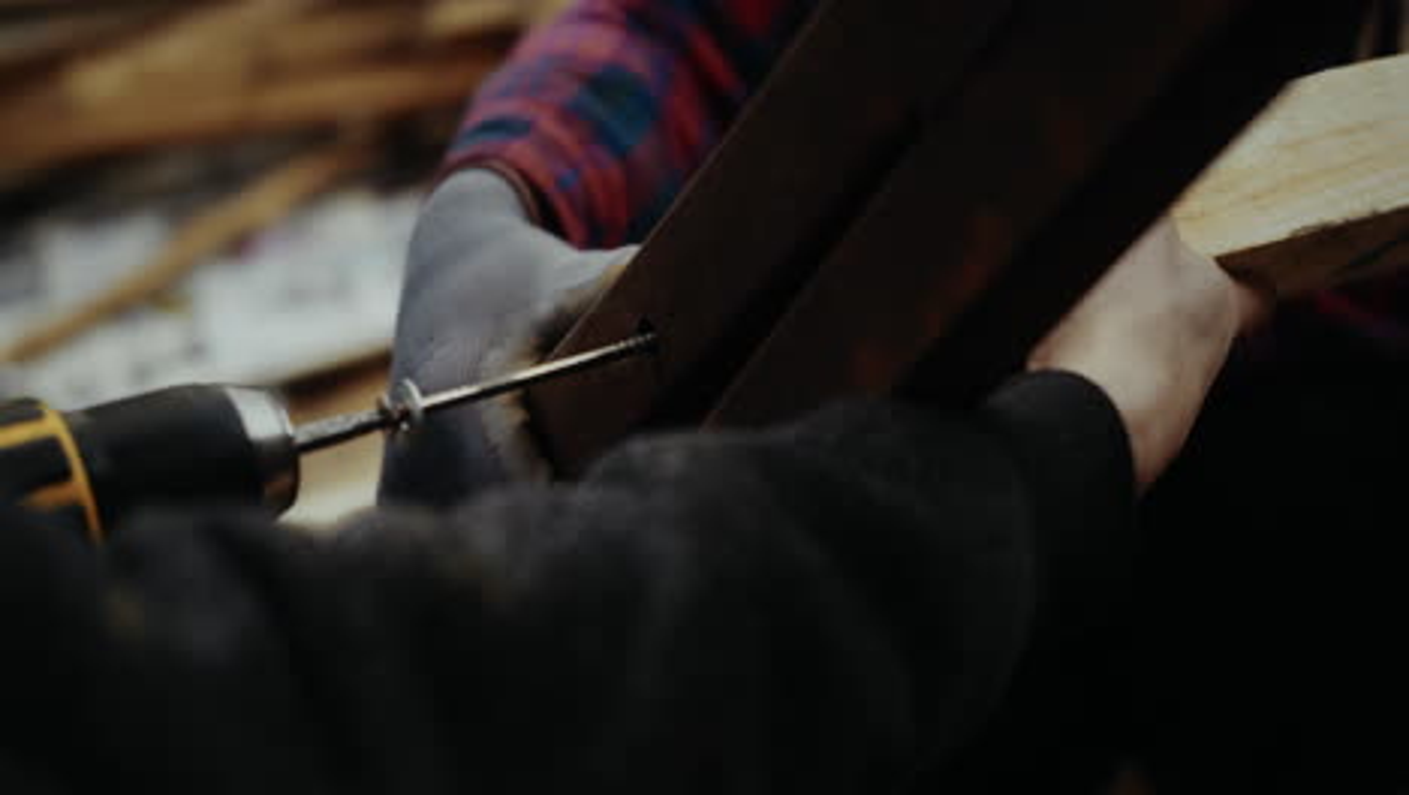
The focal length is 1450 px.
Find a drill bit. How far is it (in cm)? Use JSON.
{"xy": [423, 405], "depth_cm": 43.6}
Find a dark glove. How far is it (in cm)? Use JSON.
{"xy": [480, 332], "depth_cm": 52.3}
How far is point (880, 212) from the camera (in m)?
0.381
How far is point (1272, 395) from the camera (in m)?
0.678
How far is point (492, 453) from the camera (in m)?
0.505
